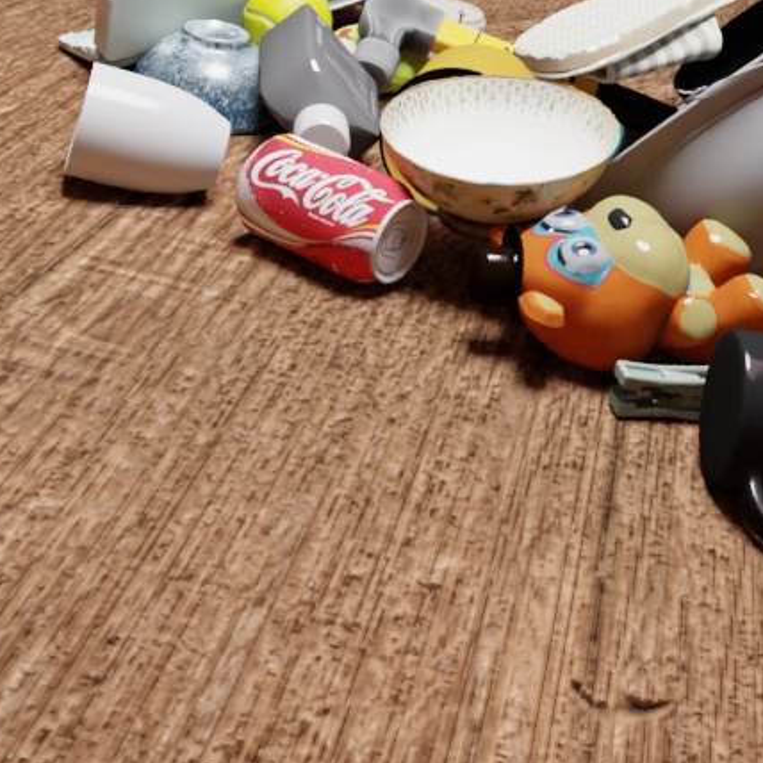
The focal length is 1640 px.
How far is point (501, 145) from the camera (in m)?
0.954
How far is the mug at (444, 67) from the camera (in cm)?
110.2
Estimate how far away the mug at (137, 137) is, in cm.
103.0
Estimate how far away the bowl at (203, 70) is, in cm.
117.8
